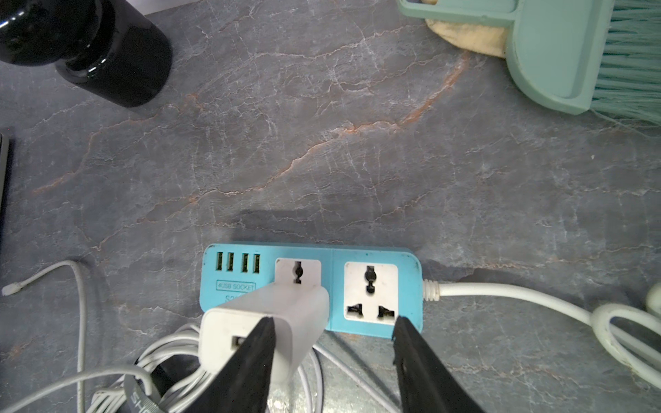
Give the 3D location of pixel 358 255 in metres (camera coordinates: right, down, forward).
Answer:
(0.018, 0.032, 0.150)

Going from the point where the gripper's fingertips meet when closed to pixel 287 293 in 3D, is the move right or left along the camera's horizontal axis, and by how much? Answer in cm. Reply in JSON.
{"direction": "left", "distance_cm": 2.4}

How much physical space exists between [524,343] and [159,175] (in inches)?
12.99

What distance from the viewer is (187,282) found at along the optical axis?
213 mm

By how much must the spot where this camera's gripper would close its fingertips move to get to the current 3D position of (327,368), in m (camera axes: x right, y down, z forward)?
(-0.002, 0.066, 0.080)

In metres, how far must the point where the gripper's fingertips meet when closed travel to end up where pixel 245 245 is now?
0.100

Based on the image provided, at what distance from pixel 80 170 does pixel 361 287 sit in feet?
1.116

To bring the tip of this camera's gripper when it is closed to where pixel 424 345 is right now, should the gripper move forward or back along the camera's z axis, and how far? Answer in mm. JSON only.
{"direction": "back", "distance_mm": 18}

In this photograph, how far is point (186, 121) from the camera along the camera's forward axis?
23.7 centimetres

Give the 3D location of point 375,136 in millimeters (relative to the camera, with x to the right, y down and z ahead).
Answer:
(36, -50, 187)

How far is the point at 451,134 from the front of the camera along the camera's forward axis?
0.568 feet

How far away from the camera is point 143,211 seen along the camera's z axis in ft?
0.774

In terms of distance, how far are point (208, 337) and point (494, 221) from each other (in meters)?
0.181

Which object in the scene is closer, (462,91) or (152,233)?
(462,91)

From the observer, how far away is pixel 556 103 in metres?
0.148

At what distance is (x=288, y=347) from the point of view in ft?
0.309

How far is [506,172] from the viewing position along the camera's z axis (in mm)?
161

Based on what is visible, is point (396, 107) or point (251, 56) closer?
point (396, 107)

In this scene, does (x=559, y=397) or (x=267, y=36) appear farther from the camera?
(x=267, y=36)

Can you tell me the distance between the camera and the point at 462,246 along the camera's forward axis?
16.2cm

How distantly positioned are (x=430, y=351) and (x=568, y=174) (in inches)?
6.27

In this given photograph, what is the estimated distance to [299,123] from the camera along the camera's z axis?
0.672ft

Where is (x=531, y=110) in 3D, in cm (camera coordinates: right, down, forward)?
(14.1, -6.0, 16.2)

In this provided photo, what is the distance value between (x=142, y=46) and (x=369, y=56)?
0.220 m

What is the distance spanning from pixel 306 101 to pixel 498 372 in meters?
0.234
